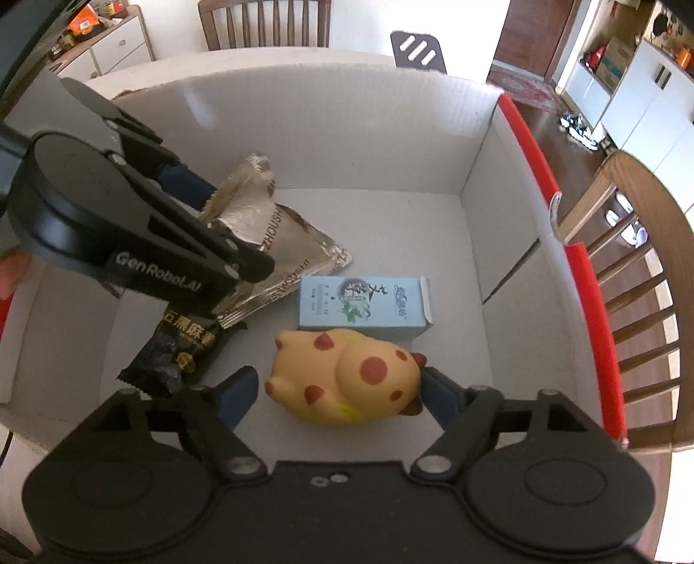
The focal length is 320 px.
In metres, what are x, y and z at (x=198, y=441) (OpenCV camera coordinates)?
(-0.034, 0.033, 0.063)

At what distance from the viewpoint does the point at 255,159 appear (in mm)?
198

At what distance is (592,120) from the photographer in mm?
1415

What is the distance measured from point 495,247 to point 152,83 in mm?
478

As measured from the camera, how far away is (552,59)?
1561 mm

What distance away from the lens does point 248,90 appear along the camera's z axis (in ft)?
0.51

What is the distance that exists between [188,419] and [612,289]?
1.60 m

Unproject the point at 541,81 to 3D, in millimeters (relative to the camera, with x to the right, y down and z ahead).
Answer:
(1521, -1673, 1753)

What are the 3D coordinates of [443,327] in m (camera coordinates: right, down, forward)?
(0.060, 0.019, 0.192)

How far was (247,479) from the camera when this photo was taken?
0.05m

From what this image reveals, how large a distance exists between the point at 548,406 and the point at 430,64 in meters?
0.32

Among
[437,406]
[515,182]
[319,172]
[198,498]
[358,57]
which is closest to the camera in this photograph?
[198,498]

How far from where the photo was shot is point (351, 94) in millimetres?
162

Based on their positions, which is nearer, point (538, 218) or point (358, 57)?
point (538, 218)

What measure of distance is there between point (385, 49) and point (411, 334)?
3.331 ft

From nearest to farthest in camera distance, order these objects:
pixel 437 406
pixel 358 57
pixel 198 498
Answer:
pixel 198 498
pixel 437 406
pixel 358 57

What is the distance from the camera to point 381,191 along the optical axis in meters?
0.23

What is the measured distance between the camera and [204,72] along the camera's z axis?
32.6 cm

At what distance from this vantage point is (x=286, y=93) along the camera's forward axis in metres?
0.16

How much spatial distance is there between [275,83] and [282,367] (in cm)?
15.4

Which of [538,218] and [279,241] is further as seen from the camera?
[279,241]

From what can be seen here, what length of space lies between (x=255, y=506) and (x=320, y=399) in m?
0.07

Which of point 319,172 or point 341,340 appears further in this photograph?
point 319,172
